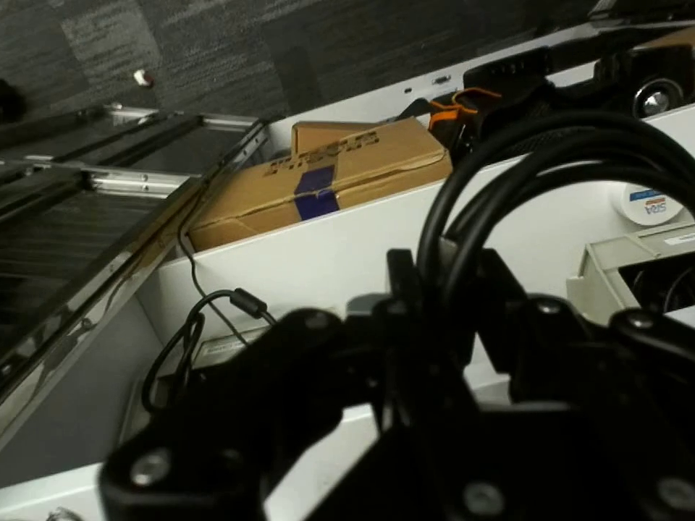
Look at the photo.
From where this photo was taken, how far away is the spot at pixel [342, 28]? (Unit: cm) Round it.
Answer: The camera is 136 cm from the spot at pixel [342, 28].
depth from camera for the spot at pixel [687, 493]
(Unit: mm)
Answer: The spot at pixel [687, 493] sits about 66 mm away.
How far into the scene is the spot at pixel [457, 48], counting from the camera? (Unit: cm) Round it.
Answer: I'd say 136 cm.
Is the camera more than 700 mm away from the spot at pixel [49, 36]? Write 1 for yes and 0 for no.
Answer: 1
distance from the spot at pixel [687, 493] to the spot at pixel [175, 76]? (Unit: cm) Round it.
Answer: Straight line: 154 cm.
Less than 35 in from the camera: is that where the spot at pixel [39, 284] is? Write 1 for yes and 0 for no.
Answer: 1
